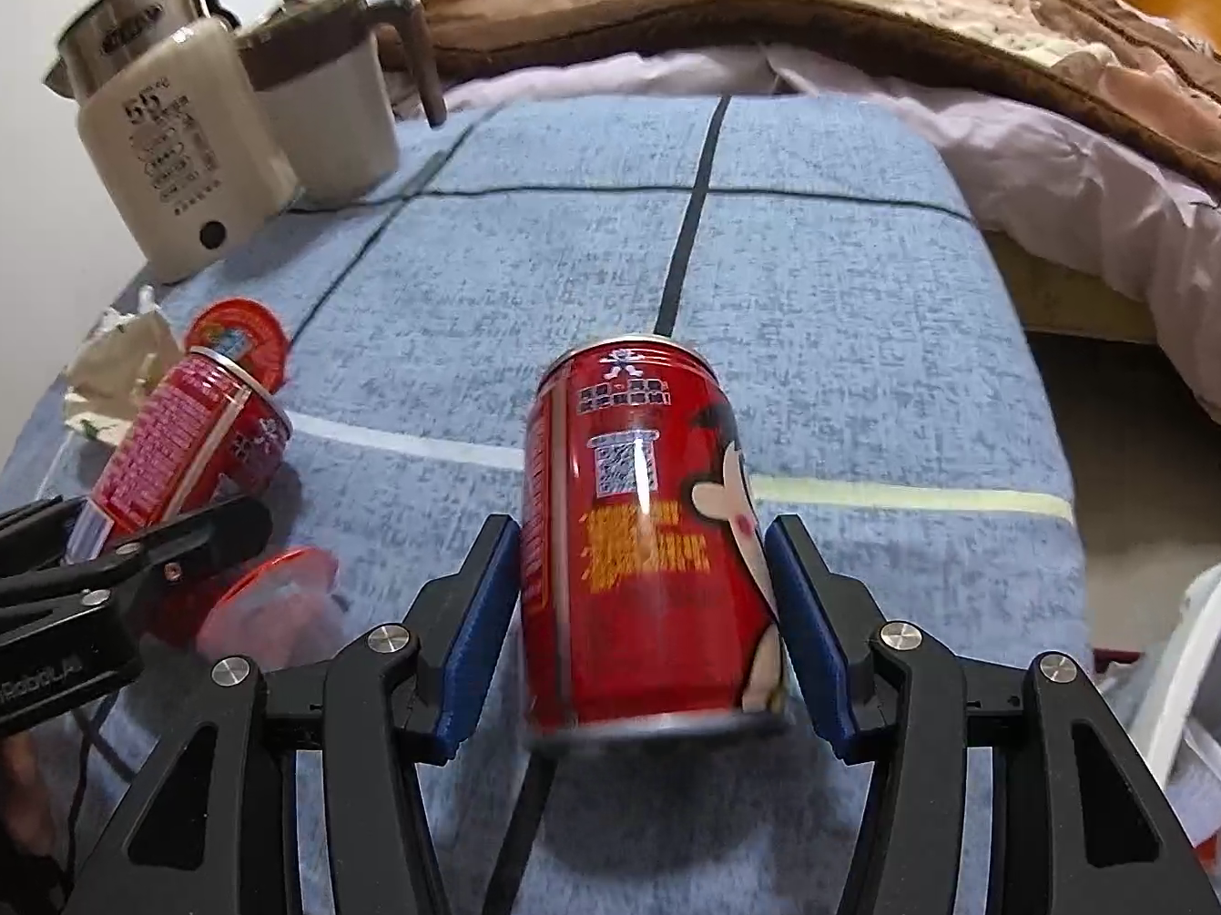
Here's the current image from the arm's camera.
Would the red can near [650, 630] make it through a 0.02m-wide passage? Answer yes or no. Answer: No.
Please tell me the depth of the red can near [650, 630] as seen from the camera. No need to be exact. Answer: 3in.
